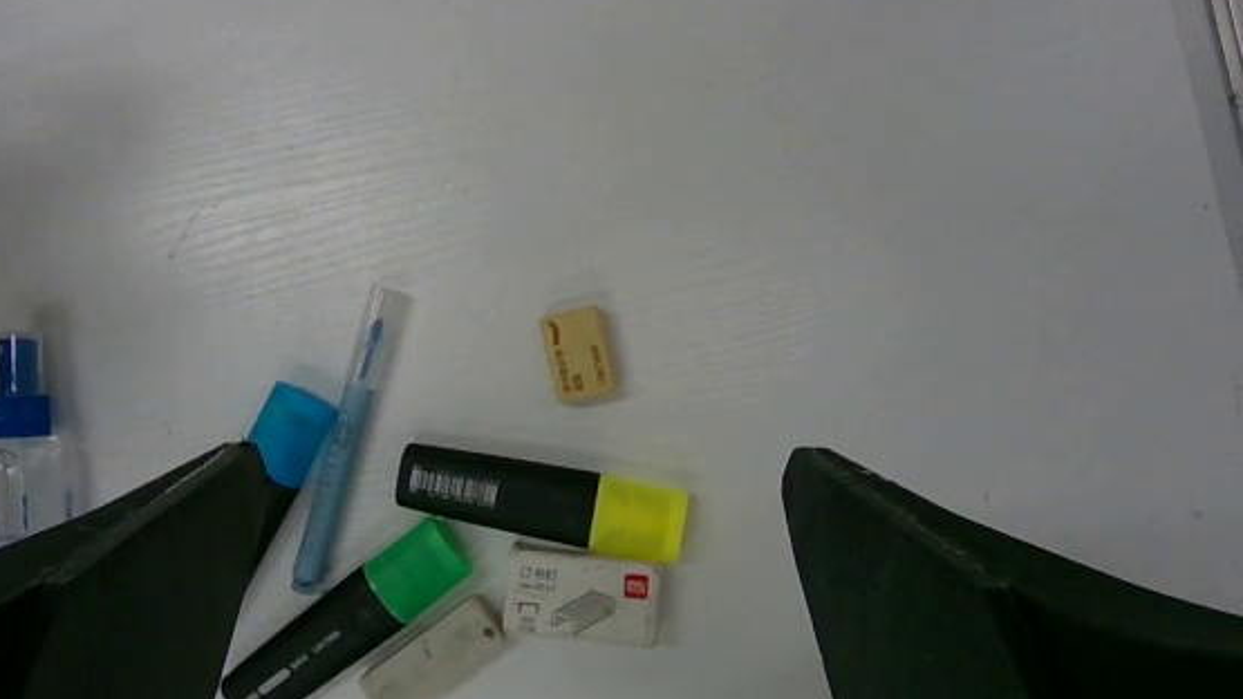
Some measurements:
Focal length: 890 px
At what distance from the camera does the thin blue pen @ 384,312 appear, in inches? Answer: That's 13.2 in.
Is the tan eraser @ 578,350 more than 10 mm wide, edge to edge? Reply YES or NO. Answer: YES
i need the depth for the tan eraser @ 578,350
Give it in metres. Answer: Looks like 0.317 m.
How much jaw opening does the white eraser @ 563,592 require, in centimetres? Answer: The white eraser @ 563,592: about 2.8 cm.
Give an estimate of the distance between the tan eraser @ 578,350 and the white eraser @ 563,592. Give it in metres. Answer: Around 0.085 m.
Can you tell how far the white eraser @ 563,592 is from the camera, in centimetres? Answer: Somewhere near 31.0 cm.
